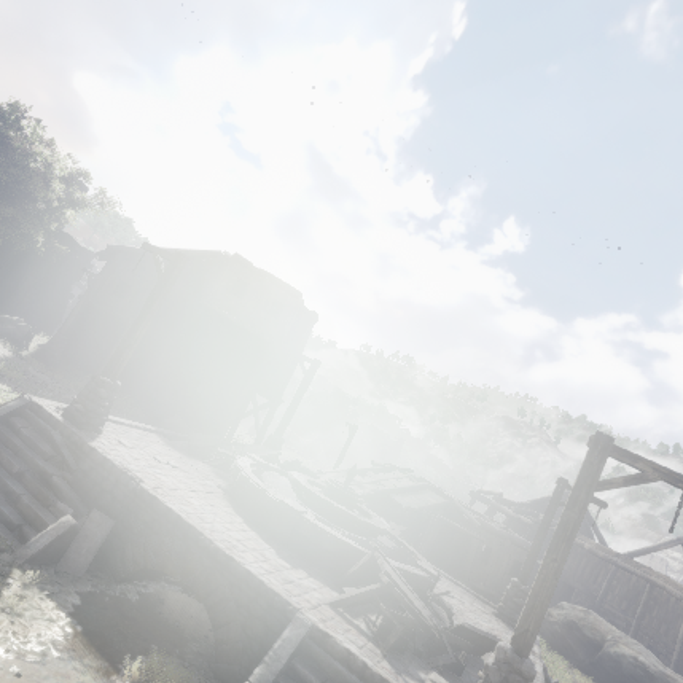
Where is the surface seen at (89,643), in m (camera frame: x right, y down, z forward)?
(-3.70, 4.38, 7.59)

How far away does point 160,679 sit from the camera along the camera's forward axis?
715 cm

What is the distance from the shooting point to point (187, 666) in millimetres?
8379

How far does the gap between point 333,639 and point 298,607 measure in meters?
0.72

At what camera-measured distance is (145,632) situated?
8622 millimetres

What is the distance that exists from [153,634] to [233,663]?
4.72ft

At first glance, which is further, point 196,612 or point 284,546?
point 284,546

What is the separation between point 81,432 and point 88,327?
68.6ft

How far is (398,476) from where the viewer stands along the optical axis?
34.6 metres

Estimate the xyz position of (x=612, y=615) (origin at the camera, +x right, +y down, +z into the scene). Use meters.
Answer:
(16.07, 16.25, 33.20)

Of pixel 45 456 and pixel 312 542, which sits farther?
pixel 312 542

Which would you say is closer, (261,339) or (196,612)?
(196,612)

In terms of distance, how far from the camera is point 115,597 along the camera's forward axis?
908 centimetres

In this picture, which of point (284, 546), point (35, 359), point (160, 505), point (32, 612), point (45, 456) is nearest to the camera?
point (32, 612)

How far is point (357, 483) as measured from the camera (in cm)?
3325

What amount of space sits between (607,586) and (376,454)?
4616cm

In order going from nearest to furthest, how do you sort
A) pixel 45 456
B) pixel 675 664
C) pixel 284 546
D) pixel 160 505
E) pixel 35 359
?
pixel 160 505
pixel 45 456
pixel 284 546
pixel 35 359
pixel 675 664

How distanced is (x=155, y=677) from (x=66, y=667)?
1.24m

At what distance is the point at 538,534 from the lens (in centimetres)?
1746

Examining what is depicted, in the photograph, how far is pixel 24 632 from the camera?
7.04 meters

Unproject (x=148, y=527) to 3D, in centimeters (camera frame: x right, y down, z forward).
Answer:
(-364, 345, 964)

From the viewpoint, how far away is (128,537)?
9.70 metres

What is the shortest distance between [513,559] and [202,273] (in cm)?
2400
